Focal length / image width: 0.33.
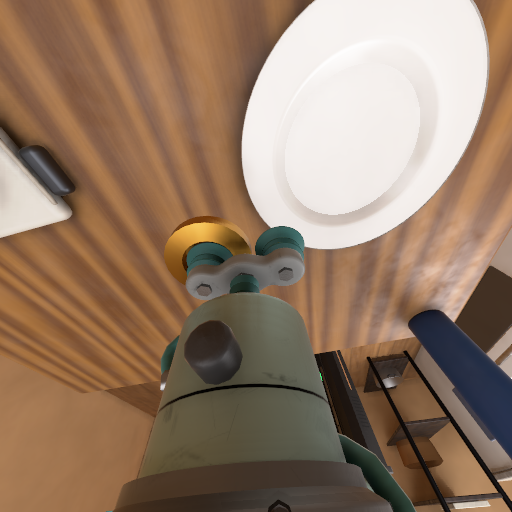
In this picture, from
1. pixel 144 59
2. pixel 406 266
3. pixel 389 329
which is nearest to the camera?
pixel 144 59

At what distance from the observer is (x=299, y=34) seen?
0.152 meters

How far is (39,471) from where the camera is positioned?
1588 mm

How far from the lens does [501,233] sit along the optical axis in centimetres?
29.5

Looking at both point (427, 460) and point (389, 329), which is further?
point (427, 460)

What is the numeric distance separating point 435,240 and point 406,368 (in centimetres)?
286.0

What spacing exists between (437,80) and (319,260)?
223 millimetres

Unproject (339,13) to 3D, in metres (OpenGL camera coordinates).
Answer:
(0.064, 0.185, -0.147)

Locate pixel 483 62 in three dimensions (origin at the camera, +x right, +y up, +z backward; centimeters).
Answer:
(19.7, 16.7, -16.6)

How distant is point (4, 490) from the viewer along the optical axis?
1.396 metres

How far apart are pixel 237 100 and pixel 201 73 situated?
0.121 ft

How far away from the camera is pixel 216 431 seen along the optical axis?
38mm

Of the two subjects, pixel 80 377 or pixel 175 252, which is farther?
pixel 80 377

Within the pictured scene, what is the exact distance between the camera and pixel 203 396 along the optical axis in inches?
1.73

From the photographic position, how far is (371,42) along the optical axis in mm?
159

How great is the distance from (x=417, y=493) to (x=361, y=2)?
10.787 feet

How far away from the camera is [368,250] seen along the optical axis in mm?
301

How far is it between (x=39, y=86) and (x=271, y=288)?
349mm

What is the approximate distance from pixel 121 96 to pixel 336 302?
0.416 m

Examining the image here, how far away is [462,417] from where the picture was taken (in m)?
1.651

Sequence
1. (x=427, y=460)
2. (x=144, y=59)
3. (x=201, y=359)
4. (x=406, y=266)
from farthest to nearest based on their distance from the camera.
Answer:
1. (x=427, y=460)
2. (x=406, y=266)
3. (x=144, y=59)
4. (x=201, y=359)

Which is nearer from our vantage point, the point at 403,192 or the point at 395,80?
the point at 395,80

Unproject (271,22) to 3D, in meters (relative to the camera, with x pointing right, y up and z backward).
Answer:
(0.013, 0.193, -0.159)
